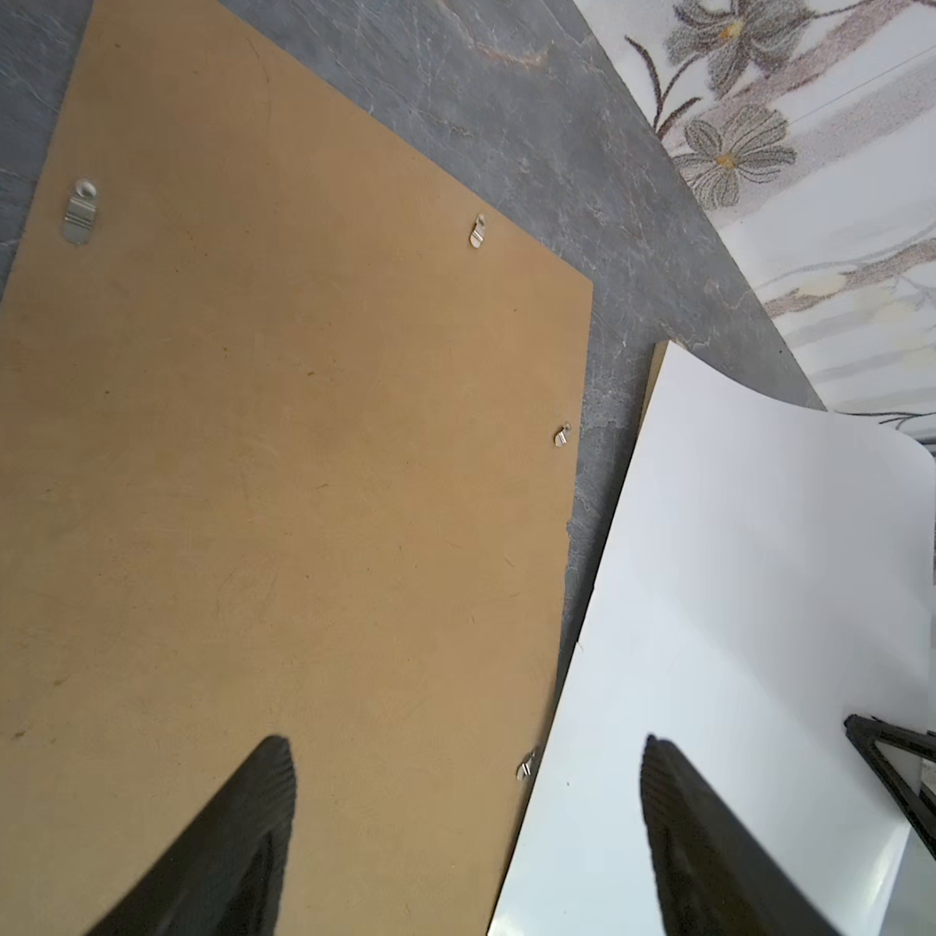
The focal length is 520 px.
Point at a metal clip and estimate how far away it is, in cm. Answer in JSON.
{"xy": [82, 203], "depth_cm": 18.9}
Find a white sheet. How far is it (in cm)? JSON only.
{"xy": [758, 615], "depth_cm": 38.0}
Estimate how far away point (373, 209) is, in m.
0.269
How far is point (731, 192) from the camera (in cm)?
53.4
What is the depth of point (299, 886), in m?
0.227
